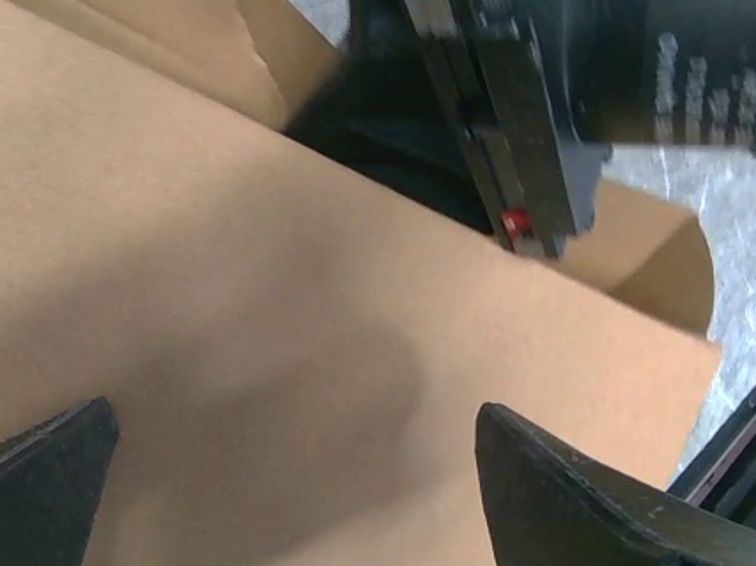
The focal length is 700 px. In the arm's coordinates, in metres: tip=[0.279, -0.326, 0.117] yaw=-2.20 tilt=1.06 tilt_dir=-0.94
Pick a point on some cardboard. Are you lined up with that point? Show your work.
Cardboard: pixel (16, 227)
Where the gripper would land if it went straight down: (258, 414)
Gap right in the picture ≈ -0.055 m
Gap up in the picture ≈ 0.037 m
Picture right, in the arm's axes = (cos(yaw), sin(yaw)) = (cos(-2.20), sin(-2.20)) = (-0.589, -0.808)
Picture up, in the arm's axes = (-sin(yaw), cos(yaw)) = (0.808, -0.589)
Move = gap right × picture right + gap up × picture up = -0.055 × (-0.589, -0.808) + 0.037 × (0.808, -0.589) = (0.062, 0.023) m
New position = tip + move = (0.279, -0.326) + (0.062, 0.023) = (0.341, -0.303) m
Distance to move = √(0.062² + 0.023²) = 0.066 m
Lined up (within 0.02 m)? 0.066 ≥ 0.02, so no
